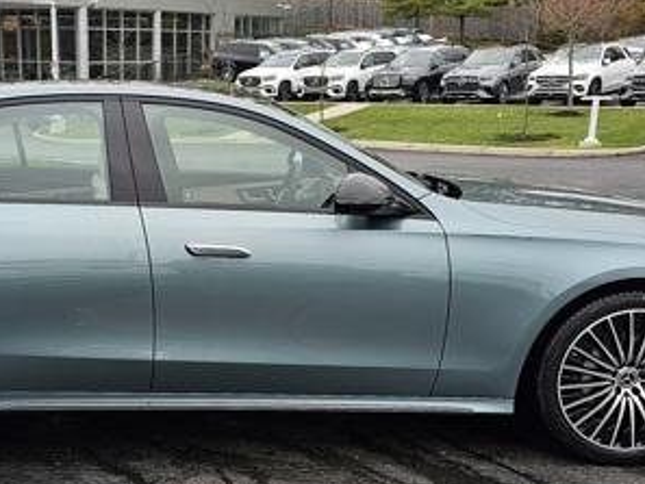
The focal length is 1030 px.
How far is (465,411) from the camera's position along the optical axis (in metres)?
4.43

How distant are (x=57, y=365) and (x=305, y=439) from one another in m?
1.23

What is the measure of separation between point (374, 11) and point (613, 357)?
59.4 m

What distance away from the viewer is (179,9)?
48.6 m

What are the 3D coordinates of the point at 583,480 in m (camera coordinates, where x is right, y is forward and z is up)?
(1.07, 4.39, -0.99)

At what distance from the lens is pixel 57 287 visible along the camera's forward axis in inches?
160

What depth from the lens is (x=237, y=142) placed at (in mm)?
4422

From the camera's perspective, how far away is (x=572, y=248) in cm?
443

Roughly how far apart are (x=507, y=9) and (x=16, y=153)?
5172 centimetres

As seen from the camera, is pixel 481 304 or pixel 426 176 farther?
pixel 426 176

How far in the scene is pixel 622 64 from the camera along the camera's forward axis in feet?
96.5

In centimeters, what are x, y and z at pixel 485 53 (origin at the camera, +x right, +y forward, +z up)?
(477, 3201, 558)

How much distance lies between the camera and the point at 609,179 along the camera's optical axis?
55.8 ft

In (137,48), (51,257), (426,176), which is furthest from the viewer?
(137,48)

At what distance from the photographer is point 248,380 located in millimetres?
4243

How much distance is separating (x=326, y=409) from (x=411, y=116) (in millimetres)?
23491

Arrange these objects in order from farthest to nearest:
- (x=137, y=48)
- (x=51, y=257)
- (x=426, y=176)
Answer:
(x=137, y=48) → (x=426, y=176) → (x=51, y=257)

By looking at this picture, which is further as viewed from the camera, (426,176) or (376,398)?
(426,176)

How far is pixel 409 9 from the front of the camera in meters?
51.1

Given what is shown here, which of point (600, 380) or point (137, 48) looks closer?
point (600, 380)

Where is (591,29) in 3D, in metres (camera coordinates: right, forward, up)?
(7.60, 31.14, 6.03)

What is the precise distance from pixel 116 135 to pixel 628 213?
232 cm

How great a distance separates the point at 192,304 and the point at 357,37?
43.1 m
